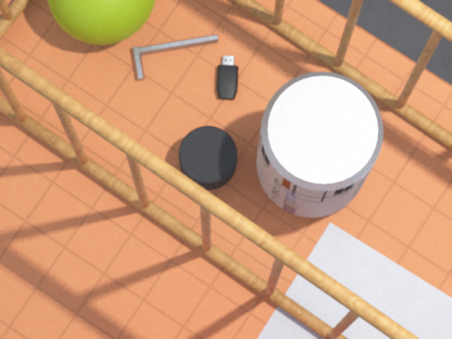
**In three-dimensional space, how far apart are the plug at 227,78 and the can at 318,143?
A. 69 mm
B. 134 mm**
B

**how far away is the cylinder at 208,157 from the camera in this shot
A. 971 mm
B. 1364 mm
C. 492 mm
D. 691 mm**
A

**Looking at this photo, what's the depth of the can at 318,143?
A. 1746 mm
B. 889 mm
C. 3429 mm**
B

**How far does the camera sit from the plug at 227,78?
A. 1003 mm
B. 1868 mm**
A

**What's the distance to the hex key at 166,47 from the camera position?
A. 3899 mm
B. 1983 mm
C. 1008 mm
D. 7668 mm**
C

